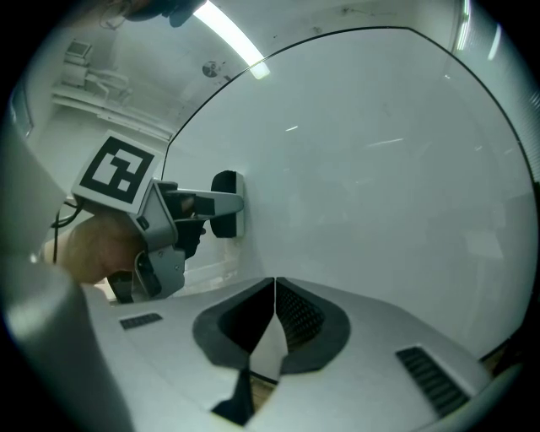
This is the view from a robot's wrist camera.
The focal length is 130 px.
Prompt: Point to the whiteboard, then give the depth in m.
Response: (380, 169), 0.119 meters

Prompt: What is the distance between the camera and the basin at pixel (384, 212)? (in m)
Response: not in this picture

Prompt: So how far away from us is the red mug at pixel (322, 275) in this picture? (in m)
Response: no red mug in this image

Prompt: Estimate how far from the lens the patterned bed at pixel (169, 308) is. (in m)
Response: patterned bed not visible

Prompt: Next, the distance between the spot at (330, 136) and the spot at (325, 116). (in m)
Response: 0.039 meters

